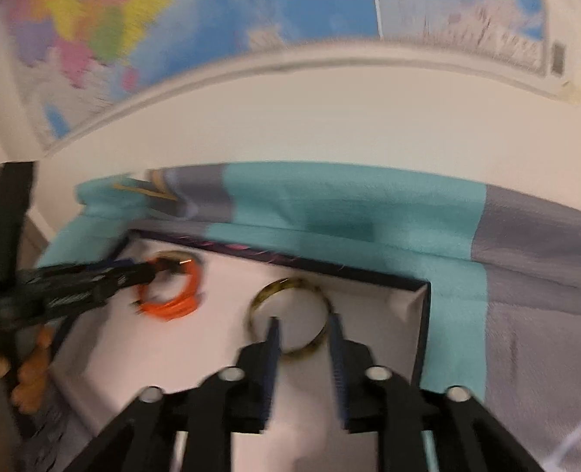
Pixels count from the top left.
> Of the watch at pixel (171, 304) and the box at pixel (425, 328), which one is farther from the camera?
the watch
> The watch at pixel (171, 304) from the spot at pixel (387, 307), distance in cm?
~16.3 centimeters
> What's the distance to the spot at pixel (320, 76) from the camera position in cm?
~18.5 centimeters
